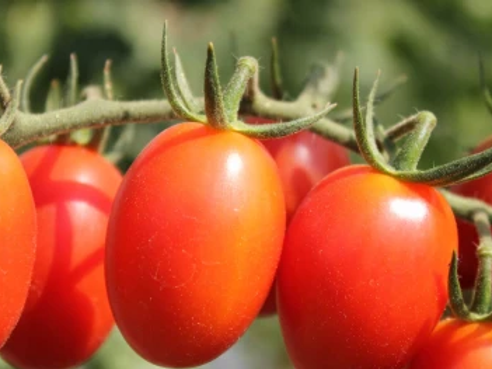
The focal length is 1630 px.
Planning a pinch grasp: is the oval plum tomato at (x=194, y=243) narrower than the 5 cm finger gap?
yes
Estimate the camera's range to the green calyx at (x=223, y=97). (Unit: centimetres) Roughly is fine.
Somewhere near 29 cm.
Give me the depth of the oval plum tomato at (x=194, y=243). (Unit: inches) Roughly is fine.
Somewhere near 11 in.
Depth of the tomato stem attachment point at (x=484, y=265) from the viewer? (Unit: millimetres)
Around 309 mm.
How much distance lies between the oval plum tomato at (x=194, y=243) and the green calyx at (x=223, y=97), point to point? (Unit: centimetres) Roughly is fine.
It comes to 3 cm.
